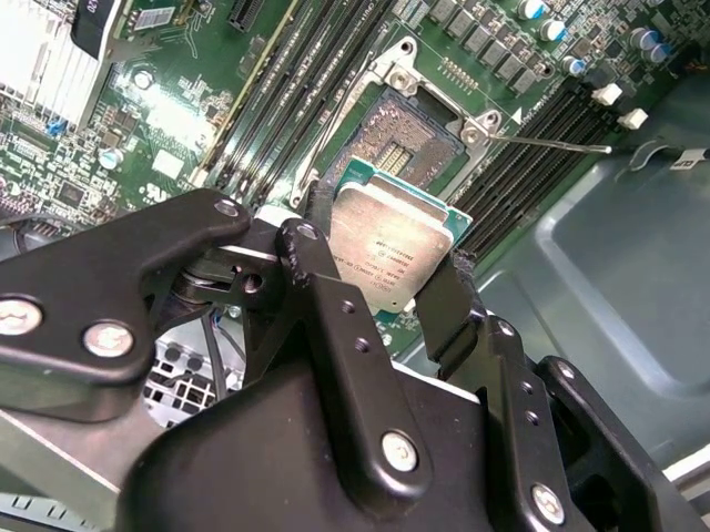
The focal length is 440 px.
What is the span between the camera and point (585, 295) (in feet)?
0.668

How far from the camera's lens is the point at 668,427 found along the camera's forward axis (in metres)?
0.145

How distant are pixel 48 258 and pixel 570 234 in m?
0.234

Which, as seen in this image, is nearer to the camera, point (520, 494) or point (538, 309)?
point (520, 494)

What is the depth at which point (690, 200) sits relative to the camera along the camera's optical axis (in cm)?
18.4

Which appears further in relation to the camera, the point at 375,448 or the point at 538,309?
the point at 538,309

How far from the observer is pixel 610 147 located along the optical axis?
0.227 meters

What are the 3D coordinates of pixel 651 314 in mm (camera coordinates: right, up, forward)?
(119, -20, 173)

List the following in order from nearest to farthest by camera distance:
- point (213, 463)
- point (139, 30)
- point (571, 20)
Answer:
point (213, 463), point (139, 30), point (571, 20)

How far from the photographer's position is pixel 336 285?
0.307 ft

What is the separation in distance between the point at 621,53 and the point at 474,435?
208 millimetres

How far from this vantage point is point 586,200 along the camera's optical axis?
0.779ft

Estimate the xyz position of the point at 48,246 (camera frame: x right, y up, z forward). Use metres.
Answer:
(-0.050, 0.003, 0.071)

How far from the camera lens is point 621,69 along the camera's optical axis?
0.210 m

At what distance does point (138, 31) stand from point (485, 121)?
157 mm

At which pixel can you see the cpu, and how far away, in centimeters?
(391, 246), 14.8 centimeters

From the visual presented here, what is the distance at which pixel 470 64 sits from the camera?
8.13 inches

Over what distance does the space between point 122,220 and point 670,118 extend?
0.244 meters
